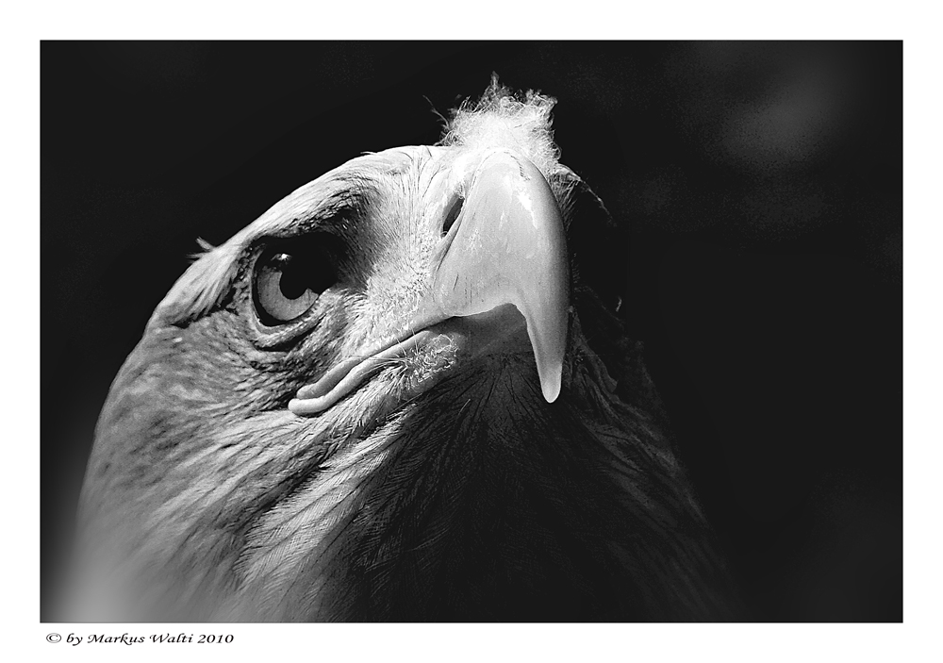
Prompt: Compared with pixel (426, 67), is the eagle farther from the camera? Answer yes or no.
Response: No

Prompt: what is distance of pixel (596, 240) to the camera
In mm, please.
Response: Somewhere near 318 millimetres.

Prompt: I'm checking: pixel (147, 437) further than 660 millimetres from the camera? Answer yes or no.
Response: No

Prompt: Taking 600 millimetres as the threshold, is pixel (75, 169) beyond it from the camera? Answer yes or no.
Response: No

